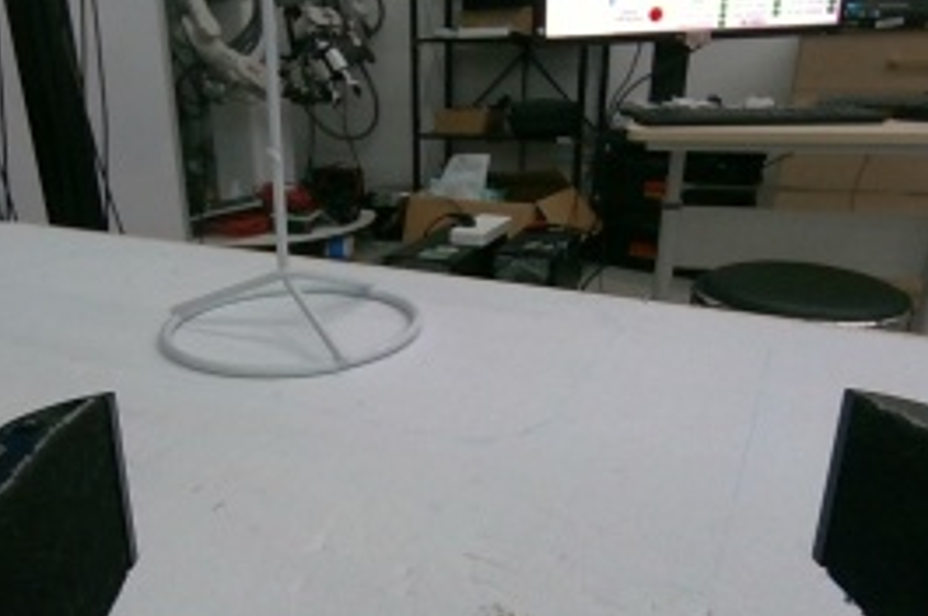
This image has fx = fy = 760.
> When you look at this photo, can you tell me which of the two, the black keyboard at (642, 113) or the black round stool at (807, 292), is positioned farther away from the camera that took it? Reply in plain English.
The black keyboard.
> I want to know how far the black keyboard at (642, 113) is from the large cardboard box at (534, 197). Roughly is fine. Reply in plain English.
Roughly 129 centimetres.
